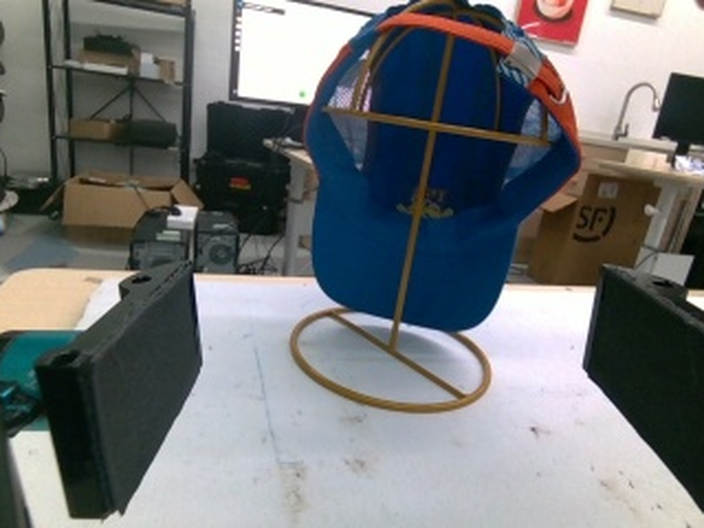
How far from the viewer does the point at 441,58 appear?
328mm

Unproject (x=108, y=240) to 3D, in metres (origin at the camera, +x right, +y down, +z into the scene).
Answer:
(-1.280, -0.121, 2.488)

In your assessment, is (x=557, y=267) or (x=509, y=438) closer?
(x=509, y=438)

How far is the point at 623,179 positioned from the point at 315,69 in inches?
67.50

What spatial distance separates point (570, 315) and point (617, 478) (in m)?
0.27

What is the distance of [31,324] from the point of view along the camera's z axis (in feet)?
1.24

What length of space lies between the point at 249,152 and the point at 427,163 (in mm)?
2842

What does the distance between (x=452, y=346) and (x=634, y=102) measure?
3.77m

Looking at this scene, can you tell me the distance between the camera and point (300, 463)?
253 millimetres

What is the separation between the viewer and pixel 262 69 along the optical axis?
5.536 ft

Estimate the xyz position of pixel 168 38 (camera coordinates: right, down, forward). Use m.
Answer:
(-1.134, -1.391, 2.915)

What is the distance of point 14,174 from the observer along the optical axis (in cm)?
281.7

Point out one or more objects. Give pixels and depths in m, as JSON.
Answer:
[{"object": "cap", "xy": [430, 221], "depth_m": 0.375}]

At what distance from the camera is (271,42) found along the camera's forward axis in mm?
1668

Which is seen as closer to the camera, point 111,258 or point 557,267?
point 111,258

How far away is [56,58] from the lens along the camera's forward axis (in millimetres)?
2785

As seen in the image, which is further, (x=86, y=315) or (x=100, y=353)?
(x=86, y=315)

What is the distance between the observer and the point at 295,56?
1.71 m
